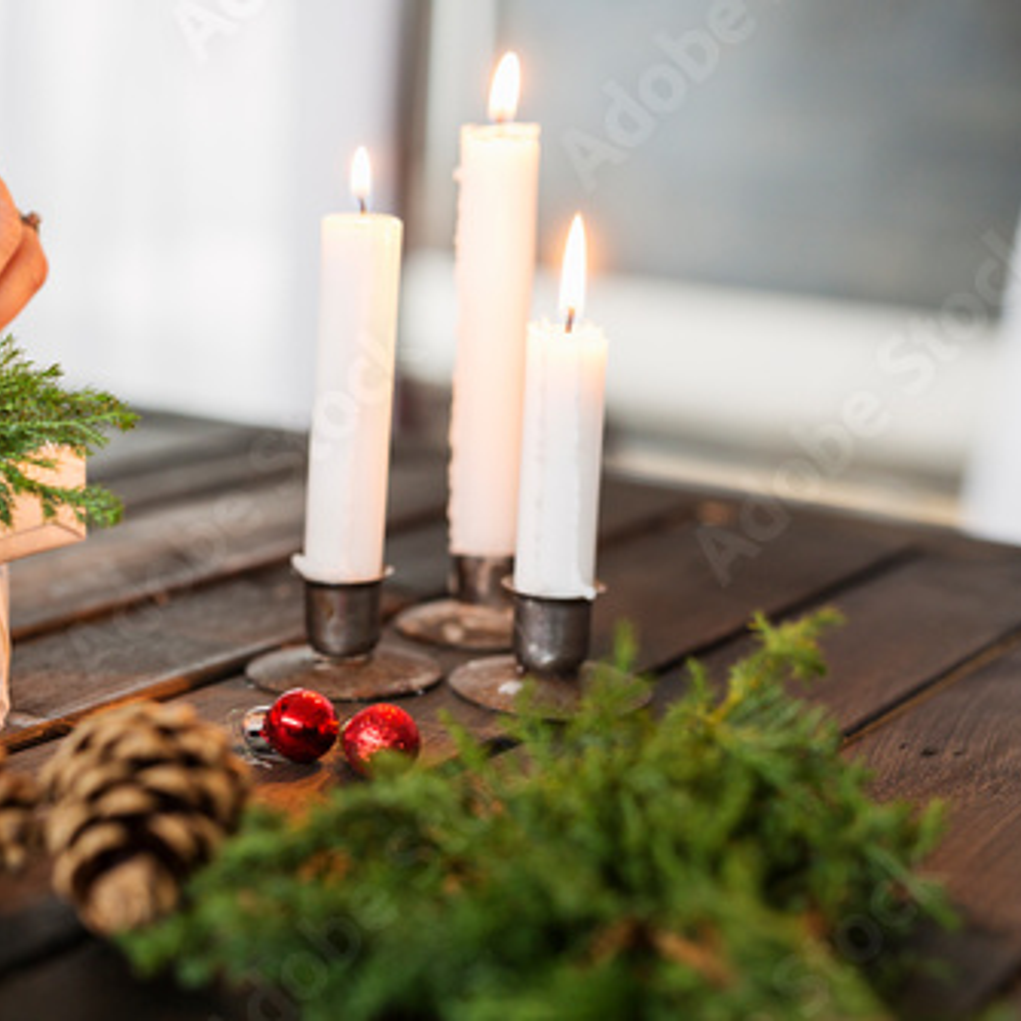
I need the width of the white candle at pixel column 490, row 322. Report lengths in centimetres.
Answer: About 1.9cm.
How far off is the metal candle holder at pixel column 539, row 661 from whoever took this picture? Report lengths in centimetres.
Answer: I'd estimate 68.6cm.
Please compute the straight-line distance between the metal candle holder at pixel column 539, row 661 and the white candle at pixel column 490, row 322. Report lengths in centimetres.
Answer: About 11.3cm, straight-line.
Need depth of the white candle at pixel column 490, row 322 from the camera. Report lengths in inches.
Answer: That's 28.9in.
